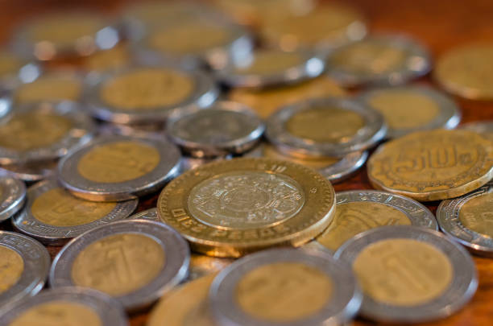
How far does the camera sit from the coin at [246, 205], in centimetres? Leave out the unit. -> 14.3
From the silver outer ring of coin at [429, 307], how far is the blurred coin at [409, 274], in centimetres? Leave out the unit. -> 0.7
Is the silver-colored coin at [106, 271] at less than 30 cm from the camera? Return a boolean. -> true
